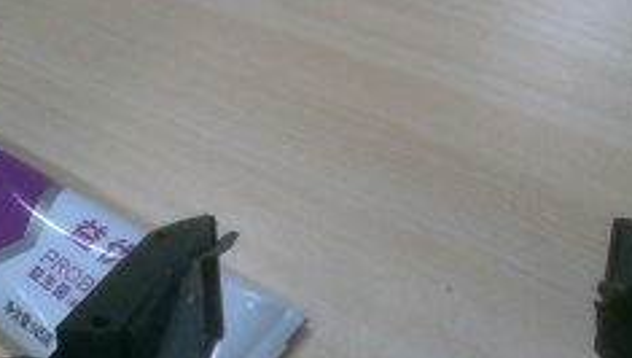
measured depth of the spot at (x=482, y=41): 19.9 cm
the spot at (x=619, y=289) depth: 8.7 cm
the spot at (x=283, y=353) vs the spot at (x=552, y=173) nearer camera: the spot at (x=283, y=353)
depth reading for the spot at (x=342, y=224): 16.1 cm
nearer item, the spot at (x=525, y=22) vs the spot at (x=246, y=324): the spot at (x=246, y=324)
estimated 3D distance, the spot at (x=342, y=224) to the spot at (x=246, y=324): 4.1 cm
